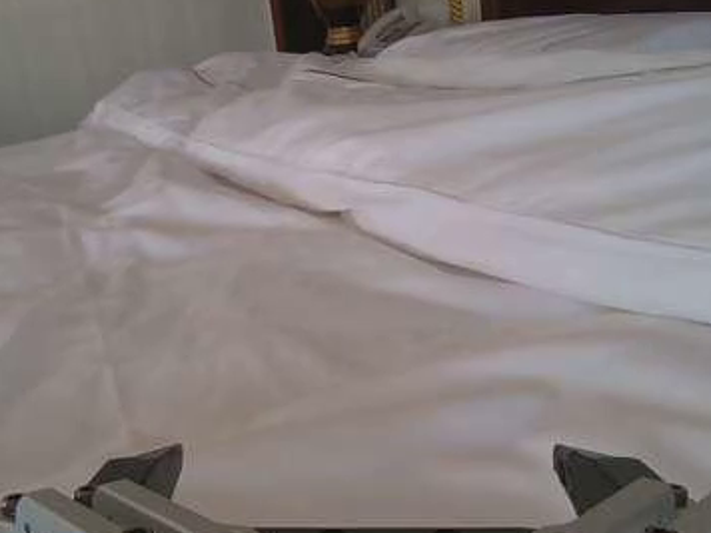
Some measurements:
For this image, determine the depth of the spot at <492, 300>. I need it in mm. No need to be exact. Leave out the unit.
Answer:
479
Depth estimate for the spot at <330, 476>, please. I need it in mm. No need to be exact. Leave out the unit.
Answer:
324
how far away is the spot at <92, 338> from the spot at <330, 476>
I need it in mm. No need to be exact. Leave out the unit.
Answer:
260
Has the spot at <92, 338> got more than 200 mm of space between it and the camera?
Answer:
Yes
